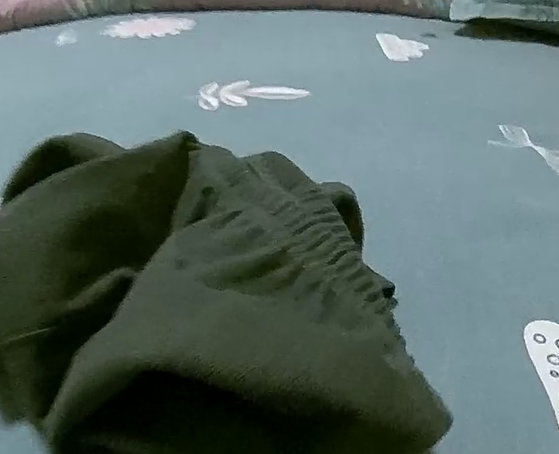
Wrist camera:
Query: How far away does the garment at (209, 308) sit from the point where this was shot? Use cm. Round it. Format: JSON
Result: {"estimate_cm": 19}
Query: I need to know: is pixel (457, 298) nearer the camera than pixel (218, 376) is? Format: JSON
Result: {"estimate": false}
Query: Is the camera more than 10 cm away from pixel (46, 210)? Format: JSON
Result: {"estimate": true}
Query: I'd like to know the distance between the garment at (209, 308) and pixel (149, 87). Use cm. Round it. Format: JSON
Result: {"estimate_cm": 48}
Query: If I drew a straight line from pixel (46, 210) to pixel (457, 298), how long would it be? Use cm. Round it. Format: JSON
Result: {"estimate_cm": 22}
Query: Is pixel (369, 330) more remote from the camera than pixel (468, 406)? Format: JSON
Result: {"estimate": false}
